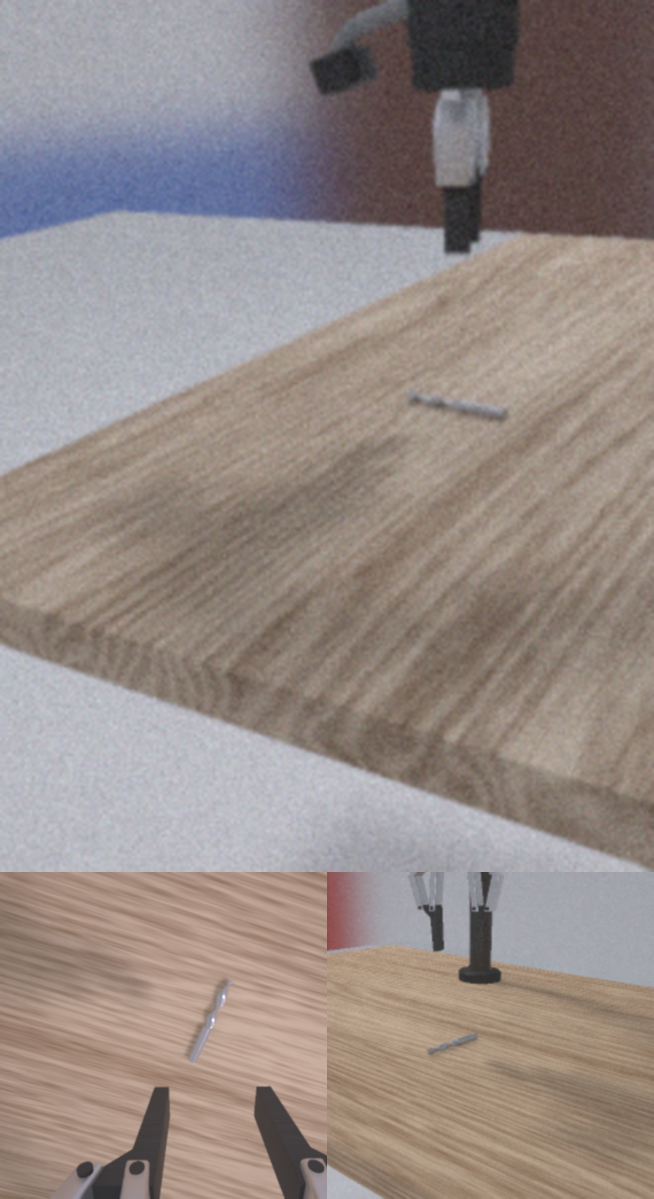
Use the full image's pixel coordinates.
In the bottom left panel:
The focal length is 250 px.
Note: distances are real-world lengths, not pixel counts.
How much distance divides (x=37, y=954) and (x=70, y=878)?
6.9 cm

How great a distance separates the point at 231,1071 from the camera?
0.807ft

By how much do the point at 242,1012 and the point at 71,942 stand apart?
16.2 centimetres

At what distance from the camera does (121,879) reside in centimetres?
20.6

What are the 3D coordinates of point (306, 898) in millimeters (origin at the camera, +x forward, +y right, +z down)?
(187, 114, -108)

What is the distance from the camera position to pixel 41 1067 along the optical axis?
0.905ft

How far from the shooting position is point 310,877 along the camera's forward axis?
18.2cm

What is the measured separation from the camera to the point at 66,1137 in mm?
303

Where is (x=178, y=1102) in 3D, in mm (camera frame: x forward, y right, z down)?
(267, 17, 71)

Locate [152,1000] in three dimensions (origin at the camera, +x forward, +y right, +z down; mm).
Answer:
(234, -8, -32)

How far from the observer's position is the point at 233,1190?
11.69 inches

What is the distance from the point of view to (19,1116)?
11.88 inches

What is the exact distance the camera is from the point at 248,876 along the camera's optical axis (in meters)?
0.190

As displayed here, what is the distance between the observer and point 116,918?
0.709ft
